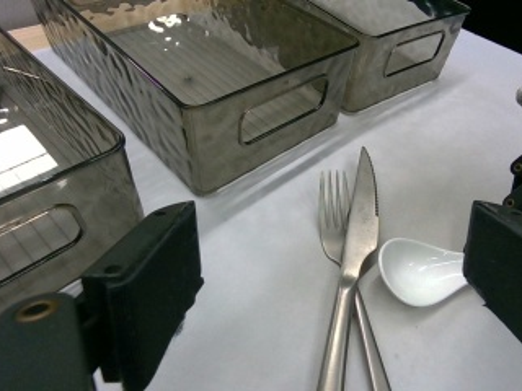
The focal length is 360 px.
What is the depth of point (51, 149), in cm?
25.5
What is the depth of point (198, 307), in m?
0.197
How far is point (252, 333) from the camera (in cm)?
19.1
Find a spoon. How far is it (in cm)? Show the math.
Location: (421, 272)
Opposite edges: (422, 243), (422, 305)
Apparent size = 305 - 243 = 62 px
Actual size: about 4.0 cm
Distance from the camera = focal length * actual size / apparent size = 360 * 4.0 / 62 = 23.2 cm
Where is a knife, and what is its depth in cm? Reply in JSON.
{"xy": [364, 215], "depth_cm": 23.9}
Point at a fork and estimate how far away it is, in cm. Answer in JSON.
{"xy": [335, 199], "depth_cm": 26.3}
